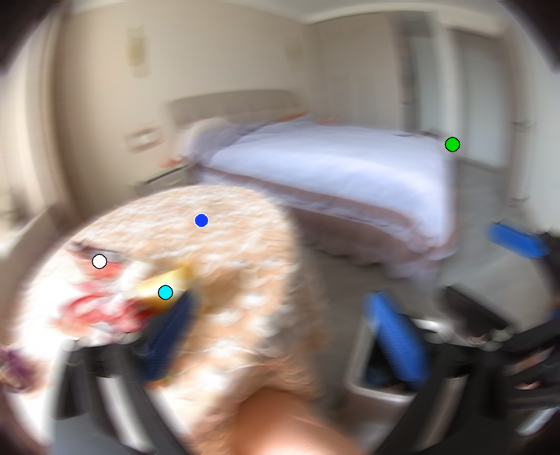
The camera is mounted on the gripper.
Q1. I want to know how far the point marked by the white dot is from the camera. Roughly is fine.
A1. 21 centimetres.

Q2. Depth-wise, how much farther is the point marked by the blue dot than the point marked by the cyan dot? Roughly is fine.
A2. 21 centimetres.

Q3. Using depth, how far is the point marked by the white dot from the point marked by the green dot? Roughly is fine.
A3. 332 centimetres.

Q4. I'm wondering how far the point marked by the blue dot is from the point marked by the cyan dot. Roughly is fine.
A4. 23 centimetres.

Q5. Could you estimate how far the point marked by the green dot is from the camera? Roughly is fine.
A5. 200 centimetres.

